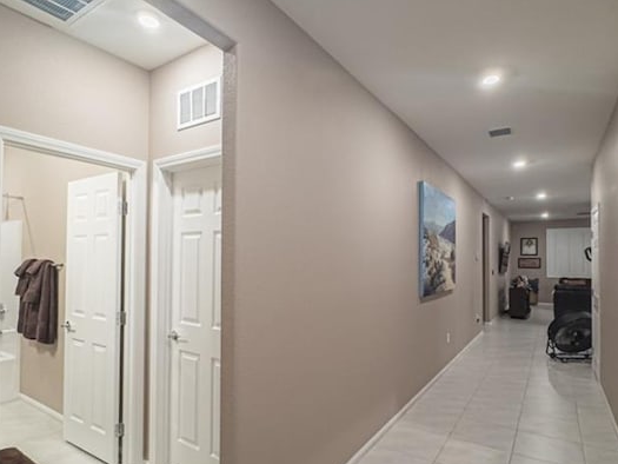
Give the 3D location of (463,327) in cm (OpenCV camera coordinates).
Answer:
(228, 142, 574)

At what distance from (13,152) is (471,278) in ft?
20.6

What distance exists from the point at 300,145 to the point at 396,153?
1.55 meters

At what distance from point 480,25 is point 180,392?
2893 millimetres

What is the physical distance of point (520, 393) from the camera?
3992mm

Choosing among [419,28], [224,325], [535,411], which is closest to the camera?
[224,325]

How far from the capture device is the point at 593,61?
8.28ft

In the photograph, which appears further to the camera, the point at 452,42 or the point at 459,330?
the point at 459,330

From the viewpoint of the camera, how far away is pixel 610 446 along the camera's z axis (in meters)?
2.84

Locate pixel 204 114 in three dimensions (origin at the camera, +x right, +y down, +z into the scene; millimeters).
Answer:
(-651, -727, 2457)

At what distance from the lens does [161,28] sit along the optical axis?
2.31m

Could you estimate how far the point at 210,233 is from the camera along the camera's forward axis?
2542mm

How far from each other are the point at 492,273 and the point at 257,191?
8.09 meters

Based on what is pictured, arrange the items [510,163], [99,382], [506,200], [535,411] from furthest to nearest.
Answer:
[506,200], [510,163], [535,411], [99,382]

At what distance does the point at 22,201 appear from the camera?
3.99 meters

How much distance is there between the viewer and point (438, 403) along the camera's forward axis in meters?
3.75

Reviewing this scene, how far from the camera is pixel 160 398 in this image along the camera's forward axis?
8.64ft

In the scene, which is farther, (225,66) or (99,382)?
(99,382)

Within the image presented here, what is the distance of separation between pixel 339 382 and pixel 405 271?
1.42 m

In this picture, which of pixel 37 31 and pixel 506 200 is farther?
pixel 506 200

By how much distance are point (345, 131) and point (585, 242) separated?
11637 millimetres

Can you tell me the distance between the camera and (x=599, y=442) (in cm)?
291

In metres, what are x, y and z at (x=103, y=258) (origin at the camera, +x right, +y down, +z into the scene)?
(-1.48, 0.19, 2.84)
